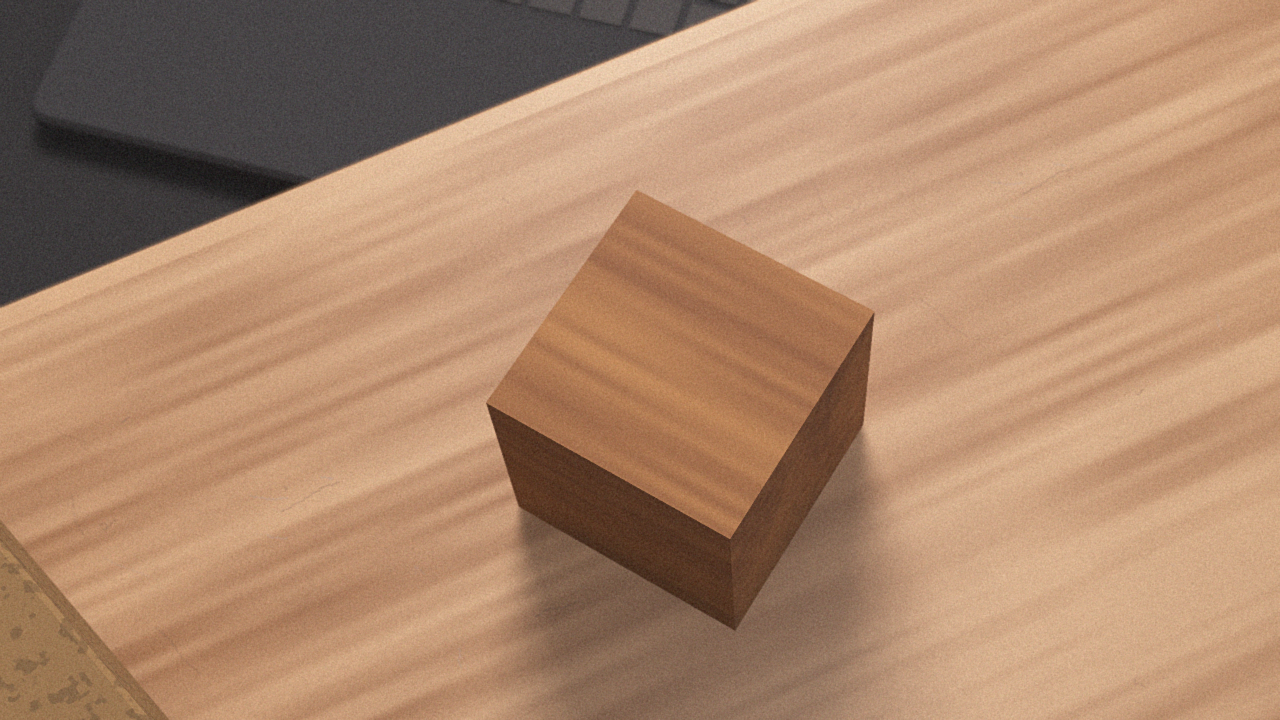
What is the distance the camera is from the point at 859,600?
30.8 cm

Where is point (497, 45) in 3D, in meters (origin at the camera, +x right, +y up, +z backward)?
(-0.051, 0.113, -0.717)

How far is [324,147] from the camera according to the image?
703 millimetres

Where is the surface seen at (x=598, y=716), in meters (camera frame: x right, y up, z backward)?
(-0.006, -0.054, -0.303)

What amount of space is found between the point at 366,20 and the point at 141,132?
0.09 meters

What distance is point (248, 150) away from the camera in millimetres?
704

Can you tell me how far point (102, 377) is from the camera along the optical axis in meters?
0.33

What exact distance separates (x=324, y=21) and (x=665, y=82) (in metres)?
0.40

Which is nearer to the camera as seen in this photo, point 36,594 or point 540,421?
point 36,594

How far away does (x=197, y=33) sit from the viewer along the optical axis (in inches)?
28.64

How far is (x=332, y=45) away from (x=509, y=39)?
0.211 ft

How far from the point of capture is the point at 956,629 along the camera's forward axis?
305 millimetres

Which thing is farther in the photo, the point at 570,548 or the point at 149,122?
the point at 149,122

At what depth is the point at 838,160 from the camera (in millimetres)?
343

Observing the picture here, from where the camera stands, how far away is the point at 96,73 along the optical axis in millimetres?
722

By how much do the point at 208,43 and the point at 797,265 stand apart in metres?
0.44

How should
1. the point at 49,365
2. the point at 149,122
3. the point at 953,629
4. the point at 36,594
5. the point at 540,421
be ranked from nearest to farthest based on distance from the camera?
the point at 36,594 < the point at 540,421 < the point at 953,629 < the point at 49,365 < the point at 149,122
